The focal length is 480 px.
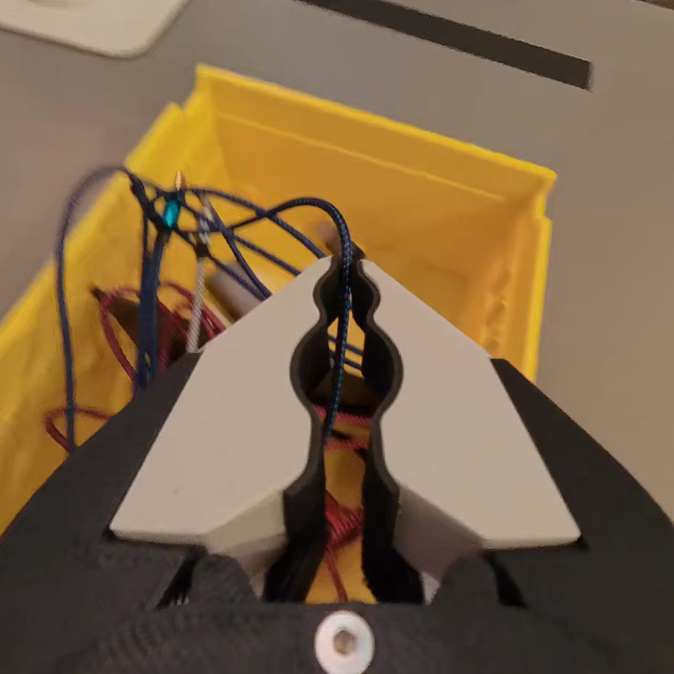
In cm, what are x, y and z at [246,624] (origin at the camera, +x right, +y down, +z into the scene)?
(-0.9, 3.0, 5.3)

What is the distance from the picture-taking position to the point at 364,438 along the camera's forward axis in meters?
0.291

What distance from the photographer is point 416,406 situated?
8.4 centimetres

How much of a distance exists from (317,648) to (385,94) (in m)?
0.456

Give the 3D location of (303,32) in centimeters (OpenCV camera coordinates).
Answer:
(-3.2, -29.6, 45.6)

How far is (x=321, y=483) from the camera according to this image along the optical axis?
0.078m

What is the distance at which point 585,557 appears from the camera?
63 mm

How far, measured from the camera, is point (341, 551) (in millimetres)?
264

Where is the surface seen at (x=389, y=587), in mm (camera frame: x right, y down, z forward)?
(27, 129, 257)

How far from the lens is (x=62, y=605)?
5.8cm

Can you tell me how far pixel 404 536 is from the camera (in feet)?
0.239

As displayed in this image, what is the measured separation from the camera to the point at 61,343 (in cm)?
22.3

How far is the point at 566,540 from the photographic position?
0.065 meters
